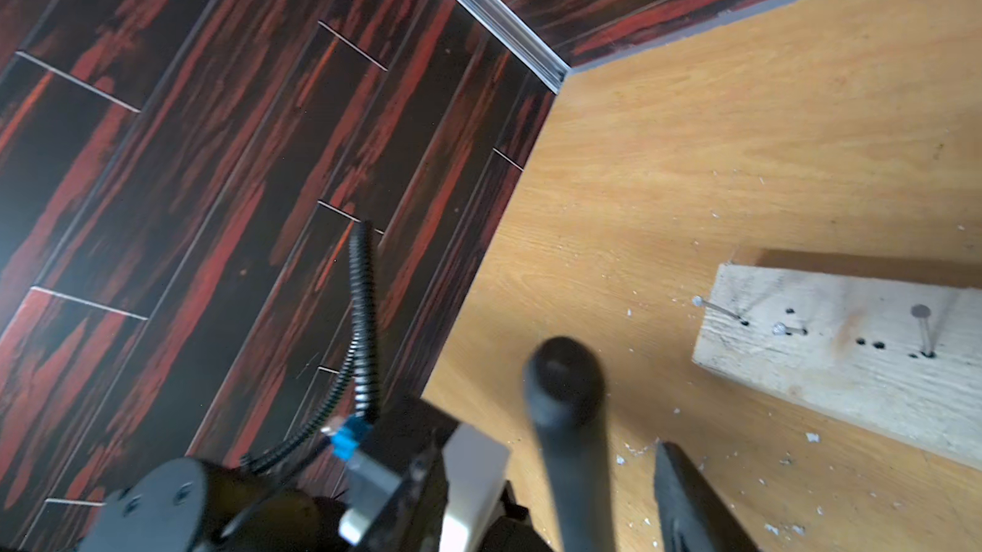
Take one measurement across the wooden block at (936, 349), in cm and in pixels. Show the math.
Physical size ≈ 8.1 cm
Edge pixels: (905, 441), (958, 289)
Size in the image = √((958 - 905)² + (441 - 289)²) = 161 px
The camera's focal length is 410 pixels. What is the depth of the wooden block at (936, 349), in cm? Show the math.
Depth = focal length · physical size / size in the image = 410 · 8.1 / 161 = 20.6 cm
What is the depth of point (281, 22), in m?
0.606
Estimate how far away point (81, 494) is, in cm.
54.3
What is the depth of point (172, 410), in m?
0.586
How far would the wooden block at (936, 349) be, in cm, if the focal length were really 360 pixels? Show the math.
Depth = focal length · physical size / size in the image = 360 · 8.1 / 161 = 18.1 cm
